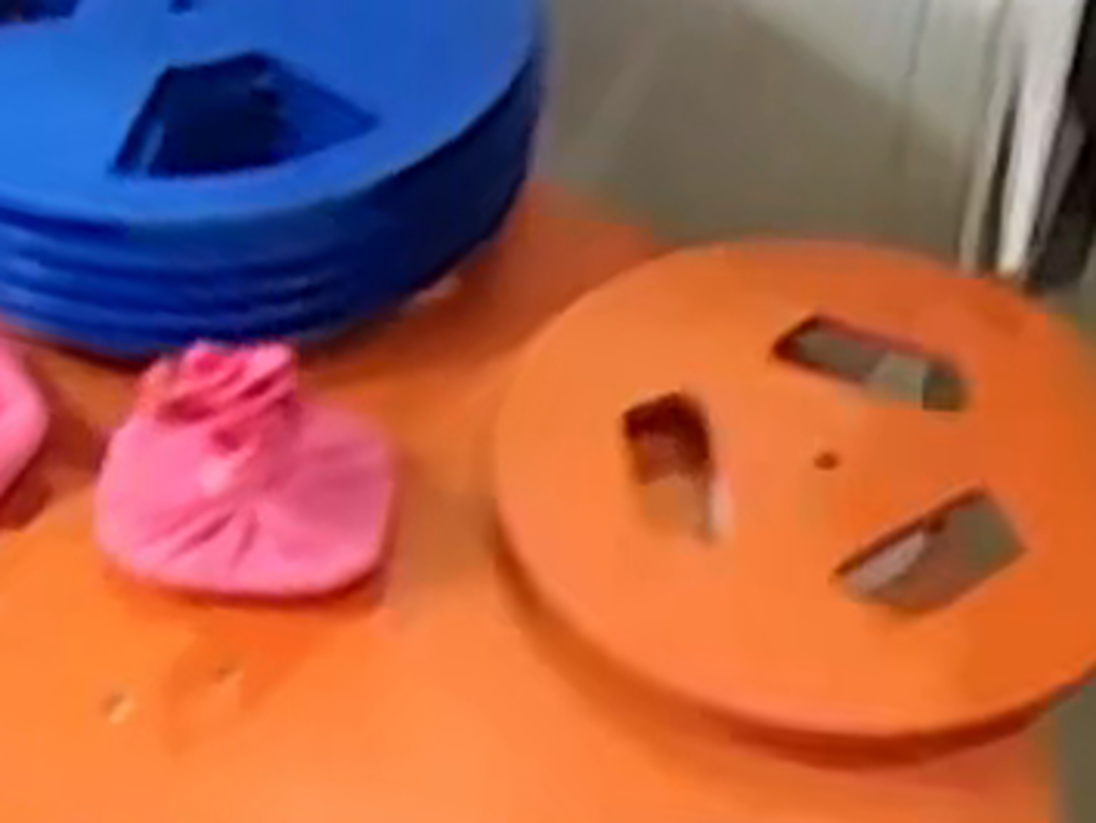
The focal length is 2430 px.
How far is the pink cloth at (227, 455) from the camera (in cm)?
100.2
